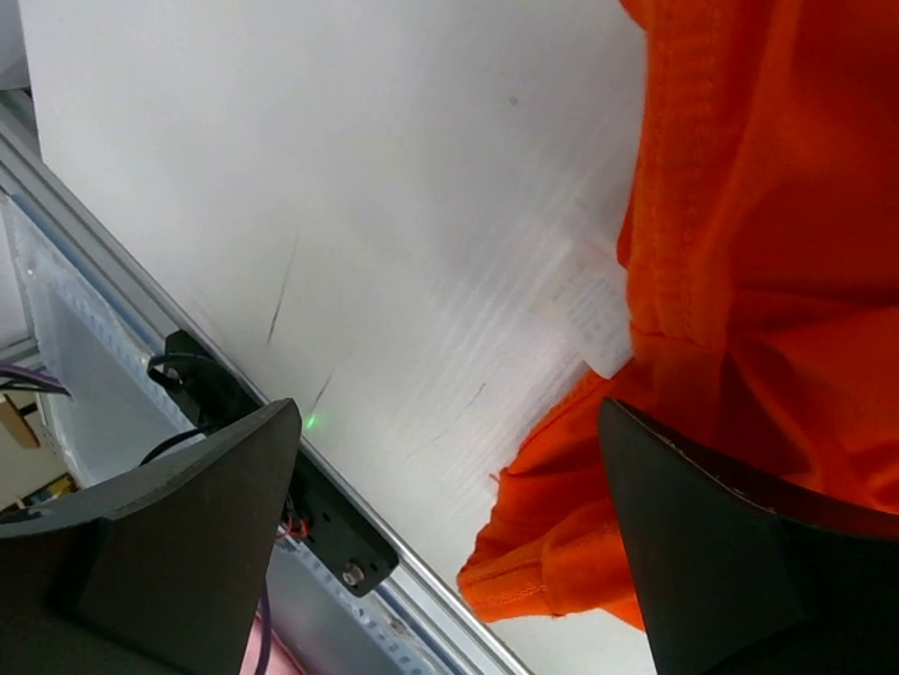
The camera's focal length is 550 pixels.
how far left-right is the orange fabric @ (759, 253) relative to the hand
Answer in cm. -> right: 6.8
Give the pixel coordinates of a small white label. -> (593, 298)
